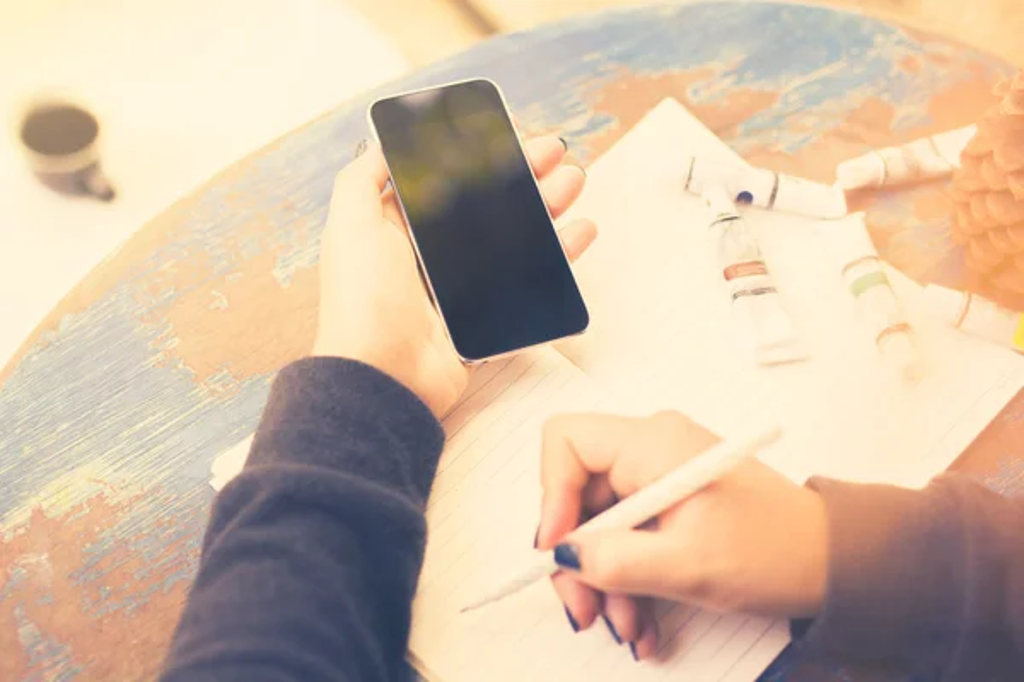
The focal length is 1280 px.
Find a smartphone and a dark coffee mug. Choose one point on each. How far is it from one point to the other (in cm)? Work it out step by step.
Smartphone: pixel (478, 220), depth: about 63.1 cm
Dark coffee mug: pixel (64, 149), depth: about 99.4 cm
Difference in the image plane: about 34.2 cm
Depth difference = 99.4 - 63.1 = 36.3 cm
Total distance = sqrt(difference in the image plane^2 + depth difference^2) = sqrt(34.2^2 + 36.3^2) = 49.9 cm
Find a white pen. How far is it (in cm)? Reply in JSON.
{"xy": [644, 505], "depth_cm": 52.9}
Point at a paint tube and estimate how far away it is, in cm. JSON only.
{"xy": [751, 283], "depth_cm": 64.1}
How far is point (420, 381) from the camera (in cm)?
60.7
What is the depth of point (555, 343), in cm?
63.4
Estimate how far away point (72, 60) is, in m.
1.09
